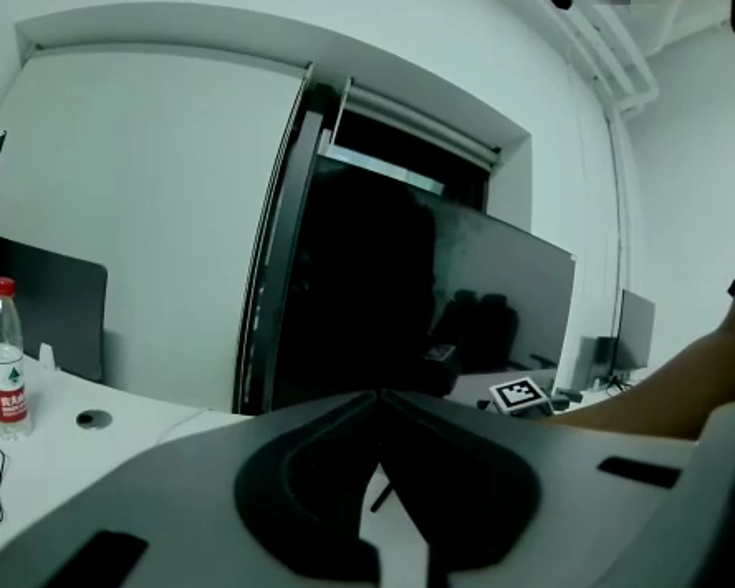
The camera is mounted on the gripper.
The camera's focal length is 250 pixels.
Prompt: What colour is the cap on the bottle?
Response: Red

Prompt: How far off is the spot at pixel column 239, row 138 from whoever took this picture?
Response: 23.2 in

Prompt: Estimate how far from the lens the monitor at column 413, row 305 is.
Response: 14.1 in

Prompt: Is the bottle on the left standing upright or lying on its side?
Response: The bottle is standing upright.

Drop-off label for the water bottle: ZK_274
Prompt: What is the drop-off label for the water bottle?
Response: The drop-off label for the water bottle is ZK_274.

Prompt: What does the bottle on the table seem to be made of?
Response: It seems to be made of clear plastic.

